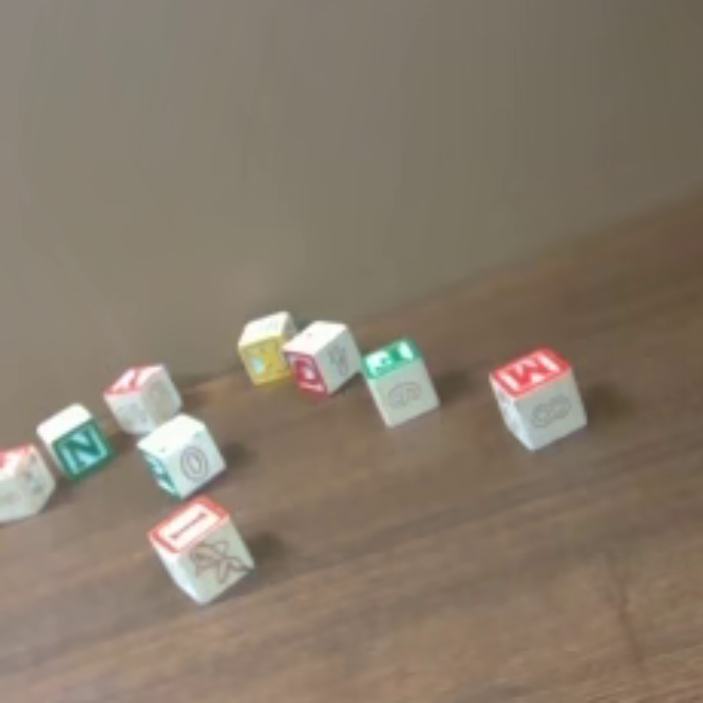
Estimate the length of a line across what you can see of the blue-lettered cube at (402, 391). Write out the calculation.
True span ≈ 3.9 cm
Edges: (384, 350), (414, 417)
Span in the image = √((414 - 384)² + (417 - 350)²) = 73 px
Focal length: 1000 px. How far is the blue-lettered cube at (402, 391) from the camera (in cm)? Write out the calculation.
Distance from the camera = focal length × true span / span in the image = 1000 × 3.9 / 73 = 53.4 cm
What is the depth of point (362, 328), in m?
0.631
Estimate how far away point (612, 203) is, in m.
0.628
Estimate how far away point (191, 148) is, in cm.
59.0
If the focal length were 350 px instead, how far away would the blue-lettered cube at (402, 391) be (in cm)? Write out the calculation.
Distance from the camera = focal length × true span / span in the image = 350 × 3.9 / 73 = 18.7 cm
